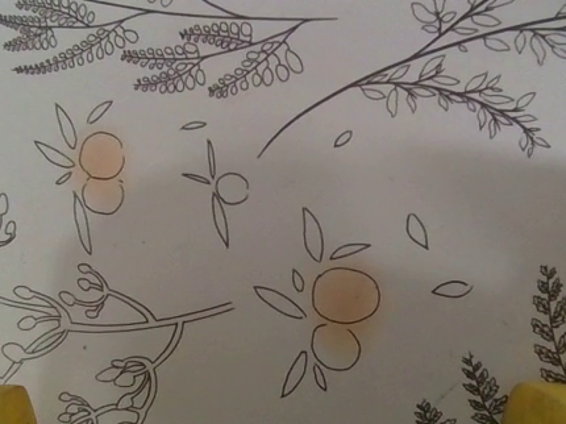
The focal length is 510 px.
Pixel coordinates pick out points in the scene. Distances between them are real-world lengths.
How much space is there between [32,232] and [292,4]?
0.240ft

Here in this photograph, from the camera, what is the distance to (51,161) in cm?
11.0

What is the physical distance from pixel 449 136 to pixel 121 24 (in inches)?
2.77

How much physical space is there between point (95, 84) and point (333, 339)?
0.072 metres

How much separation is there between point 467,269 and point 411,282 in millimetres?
10

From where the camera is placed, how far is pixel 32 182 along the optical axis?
4.37 inches

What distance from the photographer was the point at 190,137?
104mm

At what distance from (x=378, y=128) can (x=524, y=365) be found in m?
0.051

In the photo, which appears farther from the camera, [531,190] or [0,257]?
[0,257]

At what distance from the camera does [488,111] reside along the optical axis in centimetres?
9.3

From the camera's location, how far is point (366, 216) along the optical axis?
3.83 inches

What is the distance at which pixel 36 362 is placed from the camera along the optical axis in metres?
0.111

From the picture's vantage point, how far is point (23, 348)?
11.1 centimetres

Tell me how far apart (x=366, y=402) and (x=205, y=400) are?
0.032 meters

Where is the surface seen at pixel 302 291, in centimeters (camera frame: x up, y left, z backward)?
(-1.5, -0.4, -10.0)

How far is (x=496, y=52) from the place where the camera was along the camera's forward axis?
0.093m

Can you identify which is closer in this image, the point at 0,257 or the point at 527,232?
the point at 527,232

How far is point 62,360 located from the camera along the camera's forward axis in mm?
109

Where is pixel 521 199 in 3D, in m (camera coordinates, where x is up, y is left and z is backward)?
(0.002, -0.043, -0.092)

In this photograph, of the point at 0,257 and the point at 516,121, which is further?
the point at 0,257

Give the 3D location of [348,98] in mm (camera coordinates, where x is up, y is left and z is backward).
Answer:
(22, -12, -98)
